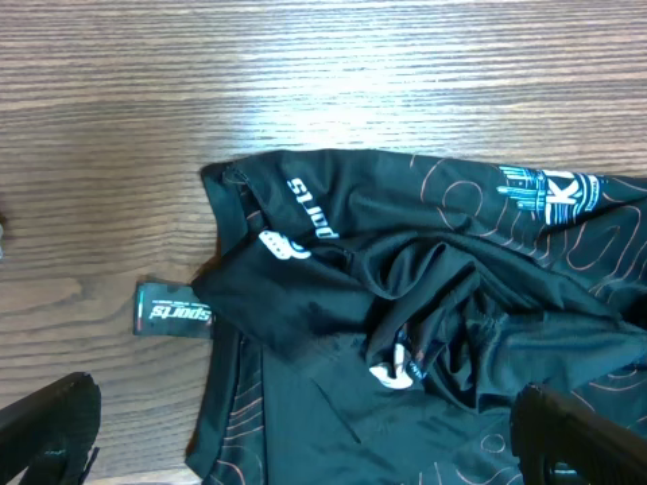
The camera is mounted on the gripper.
From where this photo was taken, how far away is the small dark tag at (174, 315)? Round it. Spell it out.

Ten inches

How much is the width of the small dark tag at (174, 315)? Round it. Spell it out.

One inch

